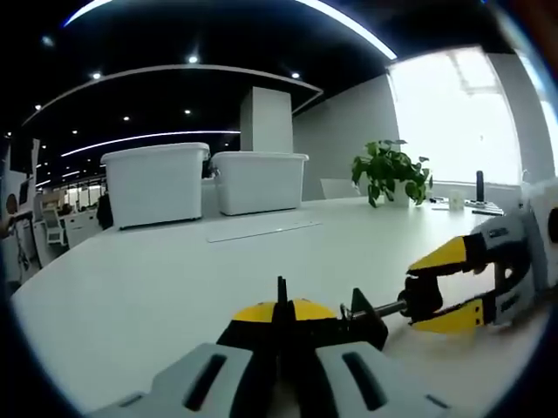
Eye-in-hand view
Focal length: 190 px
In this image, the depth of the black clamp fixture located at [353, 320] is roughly 84mm.
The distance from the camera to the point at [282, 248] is 315mm.
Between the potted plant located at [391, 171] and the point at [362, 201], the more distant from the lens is the point at [362, 201].
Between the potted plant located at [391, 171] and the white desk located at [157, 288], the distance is 847mm.
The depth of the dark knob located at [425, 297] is 82mm.
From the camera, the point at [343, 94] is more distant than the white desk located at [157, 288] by 2600mm.
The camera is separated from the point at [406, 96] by 1760mm.
